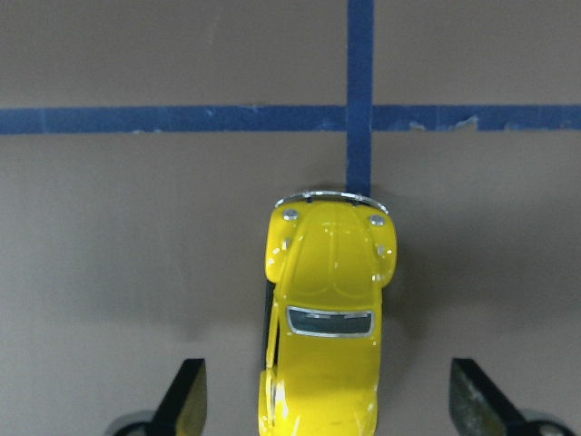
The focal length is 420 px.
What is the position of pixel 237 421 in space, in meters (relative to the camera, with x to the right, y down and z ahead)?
(-0.024, 0.089, 0.185)

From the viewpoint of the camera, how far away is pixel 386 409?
0.186 metres

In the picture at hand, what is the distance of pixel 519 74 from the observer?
0.164 meters

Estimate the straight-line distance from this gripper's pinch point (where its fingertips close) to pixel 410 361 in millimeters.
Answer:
45

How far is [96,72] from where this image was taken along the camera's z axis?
0.160 metres

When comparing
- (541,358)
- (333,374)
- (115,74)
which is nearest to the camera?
(333,374)

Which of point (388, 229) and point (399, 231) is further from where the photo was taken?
point (399, 231)

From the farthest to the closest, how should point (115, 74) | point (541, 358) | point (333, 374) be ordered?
1. point (541, 358)
2. point (115, 74)
3. point (333, 374)

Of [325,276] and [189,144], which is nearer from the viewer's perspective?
[325,276]

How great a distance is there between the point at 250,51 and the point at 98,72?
0.192ft

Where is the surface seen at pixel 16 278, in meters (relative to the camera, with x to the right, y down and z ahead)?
(-0.114, 0.024, 0.173)

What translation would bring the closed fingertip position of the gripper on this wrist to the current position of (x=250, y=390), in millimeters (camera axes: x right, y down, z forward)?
(-31, 17, 23)

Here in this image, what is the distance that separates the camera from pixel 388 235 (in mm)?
149

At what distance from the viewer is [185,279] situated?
174 millimetres

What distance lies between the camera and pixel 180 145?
6.52 inches

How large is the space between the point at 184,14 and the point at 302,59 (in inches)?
1.86

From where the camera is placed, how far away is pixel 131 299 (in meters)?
0.175

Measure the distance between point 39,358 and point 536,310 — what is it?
0.213m

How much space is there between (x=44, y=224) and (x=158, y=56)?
81 mm

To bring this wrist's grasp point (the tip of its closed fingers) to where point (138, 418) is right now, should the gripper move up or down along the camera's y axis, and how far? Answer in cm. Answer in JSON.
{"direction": "down", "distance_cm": 2.9}

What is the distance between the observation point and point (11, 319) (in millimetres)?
175

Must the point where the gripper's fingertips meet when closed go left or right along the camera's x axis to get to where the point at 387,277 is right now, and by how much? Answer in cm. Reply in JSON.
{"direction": "right", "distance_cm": 2.1}

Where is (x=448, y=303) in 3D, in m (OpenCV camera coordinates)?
(0.066, 0.036, 0.178)

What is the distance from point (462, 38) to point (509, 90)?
28 millimetres

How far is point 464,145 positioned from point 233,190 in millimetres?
94

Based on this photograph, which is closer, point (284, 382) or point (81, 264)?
point (284, 382)

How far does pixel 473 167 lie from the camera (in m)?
0.169
